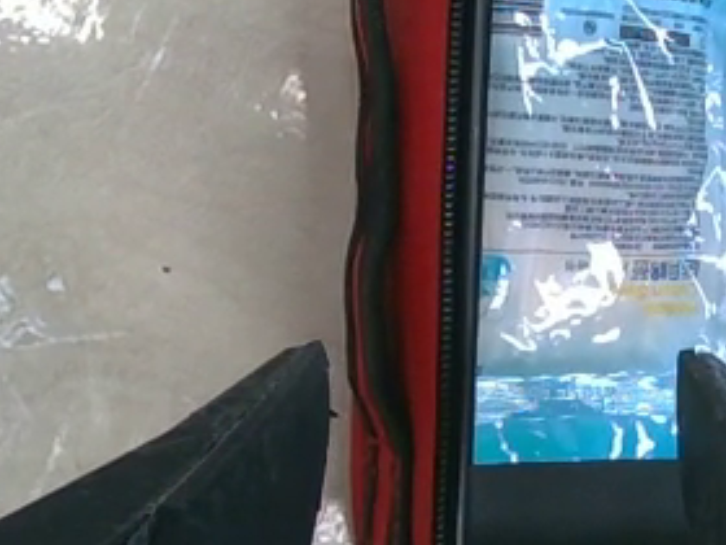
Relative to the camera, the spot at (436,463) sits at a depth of 0.195m.
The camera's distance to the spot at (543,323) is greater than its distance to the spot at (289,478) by 0.132m.
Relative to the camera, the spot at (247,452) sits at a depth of 0.111m.
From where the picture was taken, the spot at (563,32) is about 0.247m away.
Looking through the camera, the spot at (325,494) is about 0.275m away.
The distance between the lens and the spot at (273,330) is 0.270m.
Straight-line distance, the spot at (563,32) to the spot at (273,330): 0.106m.
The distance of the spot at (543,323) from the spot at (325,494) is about 0.072m.
